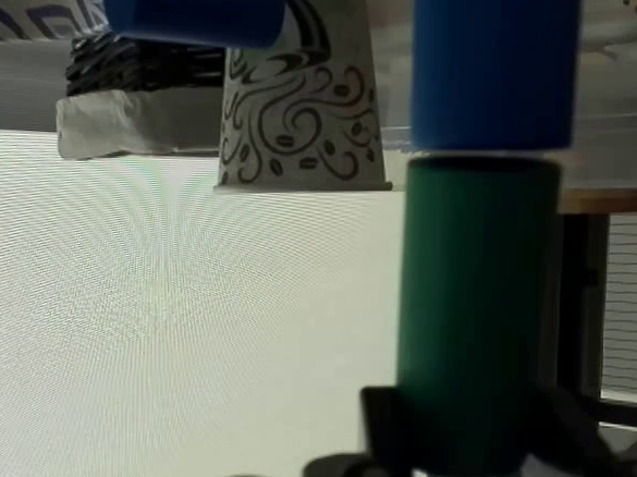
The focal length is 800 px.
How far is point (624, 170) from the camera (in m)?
0.671
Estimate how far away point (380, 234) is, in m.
1.089
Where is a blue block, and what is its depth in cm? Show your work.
Position in the image: (498, 59)
Edges: (412, 54), (577, 56)
Size in pixels = √((577 − 412)² + (56 − 54)²) = 165 px
True size ≈ 2.8 cm
Distance from the camera = focal length × true size / size in pixels = 800 × 2.8 / 165 = 13.6 cm
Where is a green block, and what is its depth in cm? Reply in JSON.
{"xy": [473, 308], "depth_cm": 14.3}
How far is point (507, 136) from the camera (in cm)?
13.7
